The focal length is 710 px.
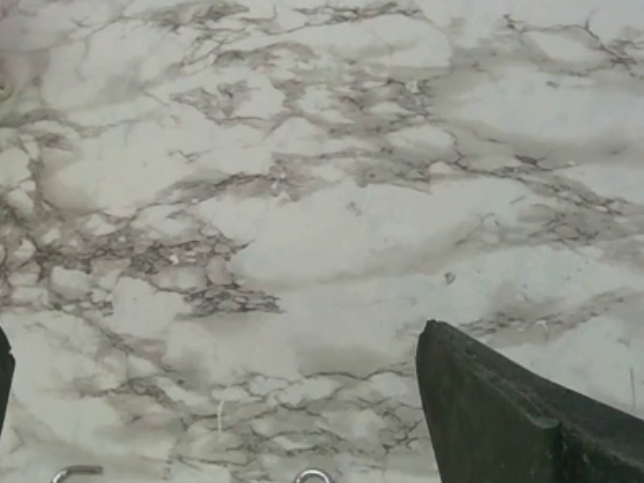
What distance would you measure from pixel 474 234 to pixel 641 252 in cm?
9.0

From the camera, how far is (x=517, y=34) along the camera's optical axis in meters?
0.51

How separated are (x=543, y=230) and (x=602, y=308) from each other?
2.24 inches

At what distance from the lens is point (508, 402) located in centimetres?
10.1

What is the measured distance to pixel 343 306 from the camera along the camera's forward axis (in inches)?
17.22

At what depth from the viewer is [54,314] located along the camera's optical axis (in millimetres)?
486

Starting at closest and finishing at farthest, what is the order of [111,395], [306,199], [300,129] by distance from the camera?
[111,395], [306,199], [300,129]

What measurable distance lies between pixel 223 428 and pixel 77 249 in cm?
18.7

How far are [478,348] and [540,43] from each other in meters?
0.42

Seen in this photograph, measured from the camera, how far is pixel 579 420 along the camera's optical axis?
0.09 metres

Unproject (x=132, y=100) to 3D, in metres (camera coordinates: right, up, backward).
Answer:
(-0.157, 0.117, -0.572)

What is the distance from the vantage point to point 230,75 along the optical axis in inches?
21.90

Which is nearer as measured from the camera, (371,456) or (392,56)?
(371,456)

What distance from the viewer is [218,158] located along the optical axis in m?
0.52

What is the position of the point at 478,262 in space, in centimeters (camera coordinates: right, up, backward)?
(9.1, -1.3, -43.2)

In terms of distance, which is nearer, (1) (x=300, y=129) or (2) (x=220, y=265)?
(2) (x=220, y=265)

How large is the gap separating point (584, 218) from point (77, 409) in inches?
13.17

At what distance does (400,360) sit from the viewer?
0.41 metres

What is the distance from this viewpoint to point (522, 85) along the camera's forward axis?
48.5 cm

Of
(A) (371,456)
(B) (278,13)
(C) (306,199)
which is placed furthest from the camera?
(B) (278,13)

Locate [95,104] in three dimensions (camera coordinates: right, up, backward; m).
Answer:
(-0.192, 0.116, -0.581)

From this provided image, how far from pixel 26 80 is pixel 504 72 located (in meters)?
0.41

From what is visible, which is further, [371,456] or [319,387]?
[319,387]
